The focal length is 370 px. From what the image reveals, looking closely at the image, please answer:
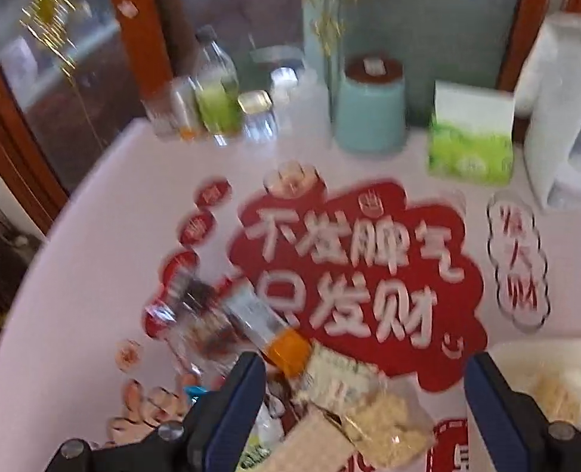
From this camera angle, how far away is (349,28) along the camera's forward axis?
513mm

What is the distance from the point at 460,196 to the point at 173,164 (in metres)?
0.471

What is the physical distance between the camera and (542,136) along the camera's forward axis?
1.366 ft

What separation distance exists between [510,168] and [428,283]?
0.233 meters

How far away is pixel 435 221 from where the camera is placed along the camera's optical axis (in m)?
0.462

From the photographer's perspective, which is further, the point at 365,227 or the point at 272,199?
the point at 272,199

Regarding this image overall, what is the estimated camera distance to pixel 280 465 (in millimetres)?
284

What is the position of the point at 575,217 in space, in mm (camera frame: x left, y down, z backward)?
(-429, -37, -430)

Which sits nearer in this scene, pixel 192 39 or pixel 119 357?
pixel 119 357

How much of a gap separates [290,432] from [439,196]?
0.370 m

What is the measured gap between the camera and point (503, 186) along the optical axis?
48.6 centimetres

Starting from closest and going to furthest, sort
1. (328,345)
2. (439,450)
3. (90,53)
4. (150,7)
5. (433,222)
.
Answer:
(439,450) < (328,345) < (433,222) < (150,7) < (90,53)

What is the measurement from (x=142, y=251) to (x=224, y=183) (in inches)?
6.33

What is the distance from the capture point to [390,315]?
388 millimetres

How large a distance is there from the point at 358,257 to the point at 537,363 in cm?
24.4

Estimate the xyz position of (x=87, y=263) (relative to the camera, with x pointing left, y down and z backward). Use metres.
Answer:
(0.316, 0.035, -0.499)

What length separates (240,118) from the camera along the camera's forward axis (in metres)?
0.602

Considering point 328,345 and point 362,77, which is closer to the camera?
point 328,345

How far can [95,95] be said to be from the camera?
1394mm

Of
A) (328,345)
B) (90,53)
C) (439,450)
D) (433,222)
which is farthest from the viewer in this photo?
(90,53)

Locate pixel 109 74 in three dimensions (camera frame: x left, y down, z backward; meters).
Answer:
(0.890, -0.759, -1.456)

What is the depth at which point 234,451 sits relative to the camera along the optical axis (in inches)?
3.36

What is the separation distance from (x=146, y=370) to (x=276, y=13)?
21.53 inches
